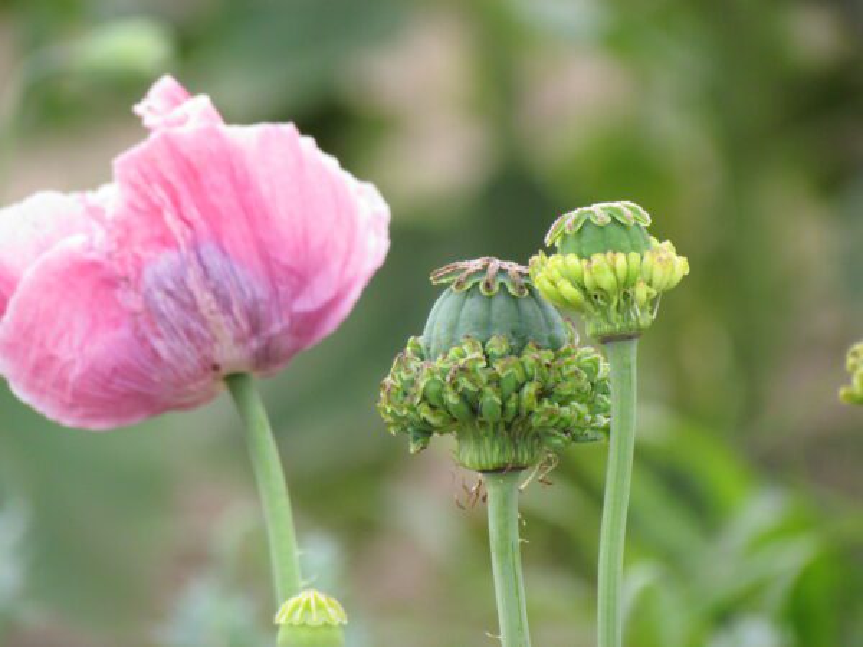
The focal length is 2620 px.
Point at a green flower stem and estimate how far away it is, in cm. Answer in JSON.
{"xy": [268, 486], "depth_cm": 54.0}
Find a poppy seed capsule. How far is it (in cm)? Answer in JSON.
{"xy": [496, 374], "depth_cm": 49.1}
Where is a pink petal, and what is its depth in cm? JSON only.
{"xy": [258, 217], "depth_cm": 56.5}
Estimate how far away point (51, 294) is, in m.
0.559
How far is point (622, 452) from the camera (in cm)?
47.7
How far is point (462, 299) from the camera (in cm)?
50.2
